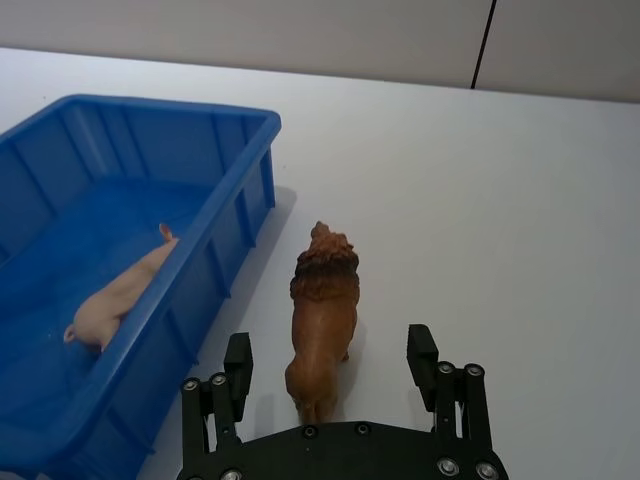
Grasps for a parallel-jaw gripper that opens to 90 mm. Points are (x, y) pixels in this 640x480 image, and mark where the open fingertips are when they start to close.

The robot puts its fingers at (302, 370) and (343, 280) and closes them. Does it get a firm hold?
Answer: No

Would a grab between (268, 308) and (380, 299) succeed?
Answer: Yes

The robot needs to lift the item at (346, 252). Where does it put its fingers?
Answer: [[268, 321], [381, 321]]

